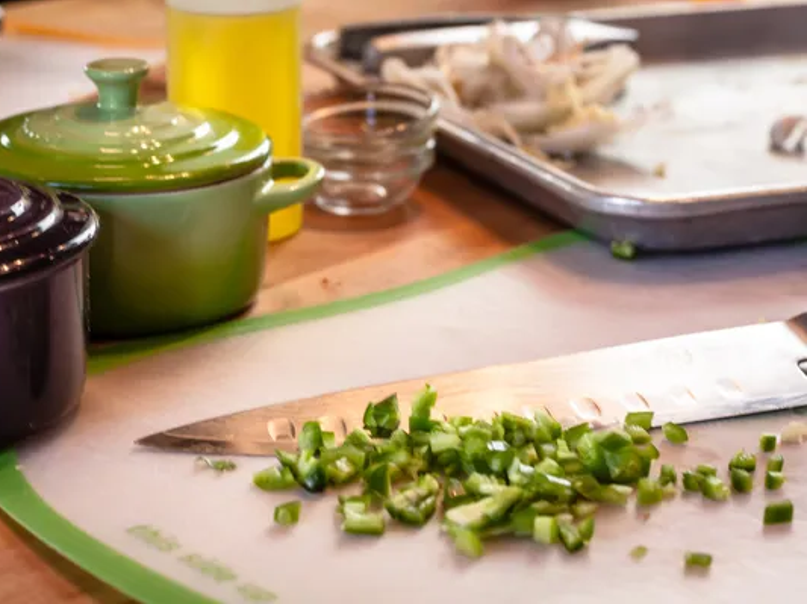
more remote of the small glass bowl seen at (371, 147) and the green pot lid seen at (120, 140): small glass bowl
depth reading for the green ceramic pot seen at (156, 199) (cm): 56.0
the green ceramic pot seen at (156, 199) span across (cm): 9.7
the small glass bowl seen at (371, 147) width (cm): 6.5
